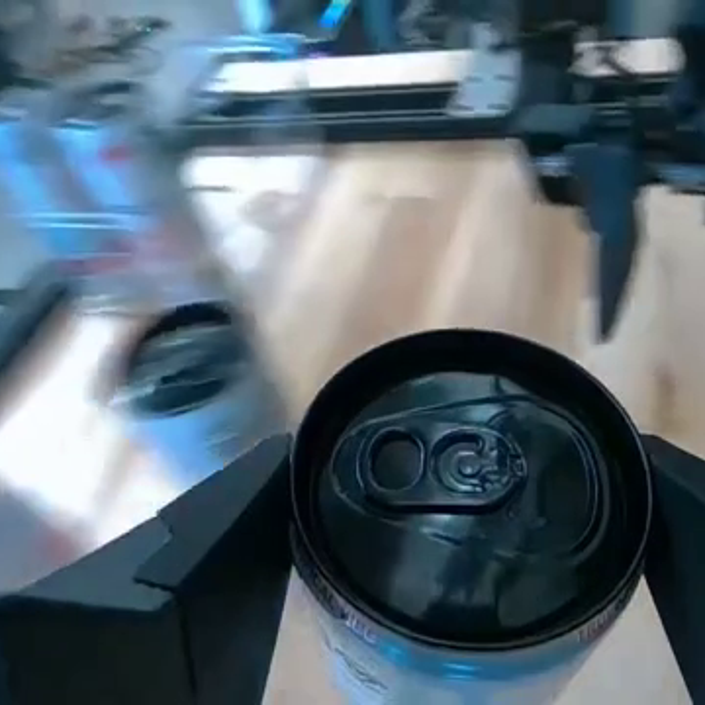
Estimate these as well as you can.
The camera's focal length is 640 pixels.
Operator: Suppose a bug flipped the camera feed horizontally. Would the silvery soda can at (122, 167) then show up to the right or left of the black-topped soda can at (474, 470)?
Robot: right
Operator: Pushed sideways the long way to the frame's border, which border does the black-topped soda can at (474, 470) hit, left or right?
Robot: left
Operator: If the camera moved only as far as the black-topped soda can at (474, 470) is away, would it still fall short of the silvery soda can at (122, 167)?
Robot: yes
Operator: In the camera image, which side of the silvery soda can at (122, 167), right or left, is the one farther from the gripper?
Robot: left
